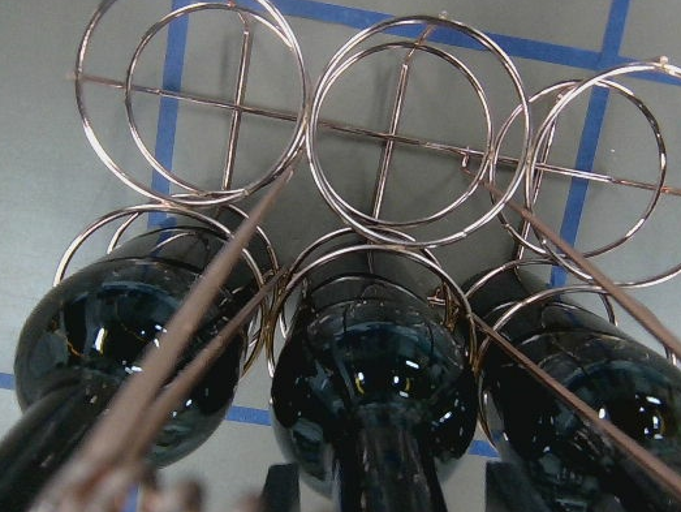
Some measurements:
distance from the spot at x=134, y=408 to the spot at x=378, y=365? (in inches)
Answer: ~2.8 in.
Which is nearer to us in this shot, the spot at x=378, y=365 or the spot at x=421, y=172?
Answer: The spot at x=378, y=365.
How far is the spot at x=41, y=400 from me, looking through this camera? (in inches)
Answer: ~6.7 in.
Does the gap between the lens and the spot at x=582, y=229 exceed 8 in? True or false?
Answer: True.
Say which is more distant from the camera: the spot at x=134, y=408 or the spot at x=324, y=220.
Answer: The spot at x=324, y=220.
For this image, determine the depth of the spot at x=63, y=106. (in inches)
Answer: ~13.3 in.
